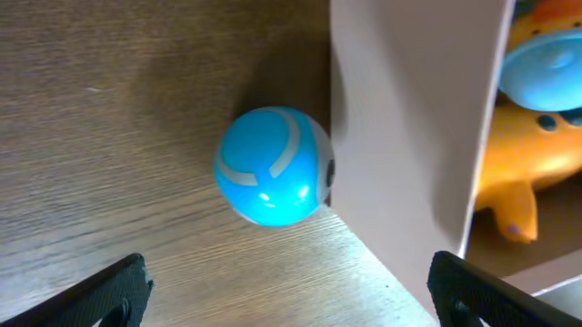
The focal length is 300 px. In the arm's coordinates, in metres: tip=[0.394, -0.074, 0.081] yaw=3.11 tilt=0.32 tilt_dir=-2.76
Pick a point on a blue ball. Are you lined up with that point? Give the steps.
Blue ball: at (274, 158)
Spot straight below the gripper: (263, 212)
Error right in the image ~ 0.005 m
Error up in the image ~ 0.024 m
Image right, in the arm's axes = (cos(yaw), sin(yaw)) = (cos(3.11), sin(3.11)) = (-1.000, 0.032)
Image up, in the arm's axes = (-sin(yaw), cos(yaw)) = (-0.032, -1.000)
Move = error right * image right + error up * image up = 0.005 * (-1.000, 0.032) + 0.024 * (-0.032, -1.000) = (-0.006, -0.024) m
Goal = tip + move = (0.394, -0.074) + (-0.006, -0.024) = (0.388, -0.098) m
Distance to move = sqrt((-0.006)**2 + (-0.024)**2) = 0.025 m
Lined up (within 0.02 m)? 0.025 >= 0.02, so no
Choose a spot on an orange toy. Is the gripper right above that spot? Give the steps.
Orange toy: at (532, 158)
Spot straight below the gripper: (263, 212)
Error right in the image ~ 0.148 m
Error up in the image ~ 0.016 m
Image right, in the arm's axes = (cos(yaw), sin(yaw)) = (cos(3.11), sin(3.11)) = (-1.000, 0.032)
Image up, in the arm's axes = (-sin(yaw), cos(yaw)) = (-0.032, -1.000)
Move = error right * image right + error up * image up = 0.148 * (-1.000, 0.032) + 0.016 * (-0.032, -1.000) = (-0.149, -0.011) m
Goal = tip + move = (0.394, -0.074) + (-0.149, -0.011) = (0.245, -0.085) m
Distance to move = sqrt((-0.149)**2 + (-0.011)**2) = 0.149 m
Lined up (within 0.02 m)? 0.149 >= 0.02, so no
